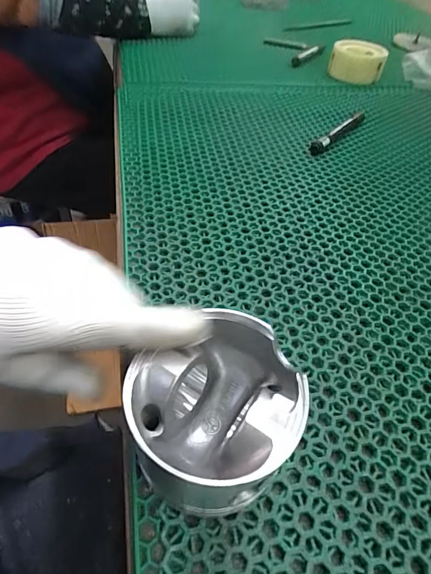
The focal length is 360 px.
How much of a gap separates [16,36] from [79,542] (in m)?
0.772

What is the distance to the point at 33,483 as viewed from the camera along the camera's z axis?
0.354m

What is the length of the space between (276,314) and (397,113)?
0.488m

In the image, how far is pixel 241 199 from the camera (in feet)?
1.313

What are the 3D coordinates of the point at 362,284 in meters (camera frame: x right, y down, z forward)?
(0.132, -0.002, 0.325)

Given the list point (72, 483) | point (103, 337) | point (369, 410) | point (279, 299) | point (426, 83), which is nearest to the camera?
point (103, 337)

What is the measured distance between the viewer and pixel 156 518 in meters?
0.203

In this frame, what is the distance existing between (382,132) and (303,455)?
519mm

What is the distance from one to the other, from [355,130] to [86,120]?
57.2cm

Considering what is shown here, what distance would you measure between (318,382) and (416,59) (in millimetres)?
681

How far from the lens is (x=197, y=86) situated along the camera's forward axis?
58.6 centimetres

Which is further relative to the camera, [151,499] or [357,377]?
[357,377]

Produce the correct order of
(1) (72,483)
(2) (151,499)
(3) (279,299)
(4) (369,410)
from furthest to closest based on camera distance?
(1) (72,483), (3) (279,299), (4) (369,410), (2) (151,499)

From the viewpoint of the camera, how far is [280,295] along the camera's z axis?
312mm

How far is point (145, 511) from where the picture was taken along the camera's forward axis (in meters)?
0.204

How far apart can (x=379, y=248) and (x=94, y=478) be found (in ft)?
1.224

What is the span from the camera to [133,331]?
17.7cm

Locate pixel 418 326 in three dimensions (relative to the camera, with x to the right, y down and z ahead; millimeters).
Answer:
(168, 32, 299)

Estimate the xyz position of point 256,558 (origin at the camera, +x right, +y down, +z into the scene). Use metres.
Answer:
(0.022, 0.144, 0.193)

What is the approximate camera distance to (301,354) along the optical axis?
27.5cm

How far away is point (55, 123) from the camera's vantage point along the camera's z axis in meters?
0.748

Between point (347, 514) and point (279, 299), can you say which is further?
point (279, 299)

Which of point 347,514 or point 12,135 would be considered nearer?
point 347,514
